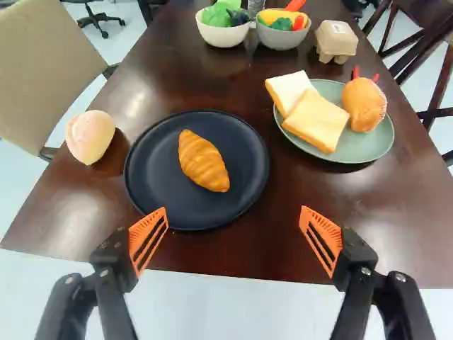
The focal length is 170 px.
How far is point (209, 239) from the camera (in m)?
0.254
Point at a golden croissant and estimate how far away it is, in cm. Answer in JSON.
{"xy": [203, 161], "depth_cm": 26.8}
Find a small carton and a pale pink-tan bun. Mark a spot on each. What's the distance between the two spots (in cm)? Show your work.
Small carton: at (336, 40), depth: about 45.2 cm
Pale pink-tan bun: at (89, 137), depth: about 28.8 cm
Offset across the image: about 61.2 cm
Depth offset = 45.2 - 28.8 = 16.4 cm
Distance = sqrt(offset across the image^2 + depth offset^2) = sqrt(61.2^2 + 16.4^2) = 63.4 cm
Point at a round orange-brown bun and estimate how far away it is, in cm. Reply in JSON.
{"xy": [364, 104], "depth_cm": 33.9}
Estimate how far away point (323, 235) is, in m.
0.135
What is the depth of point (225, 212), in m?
0.264
